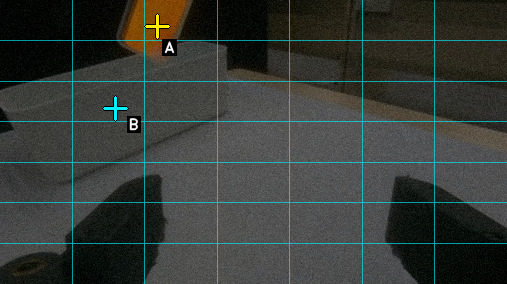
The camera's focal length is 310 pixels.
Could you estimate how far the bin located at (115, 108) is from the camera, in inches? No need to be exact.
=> 14
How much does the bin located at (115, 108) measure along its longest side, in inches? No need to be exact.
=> 10
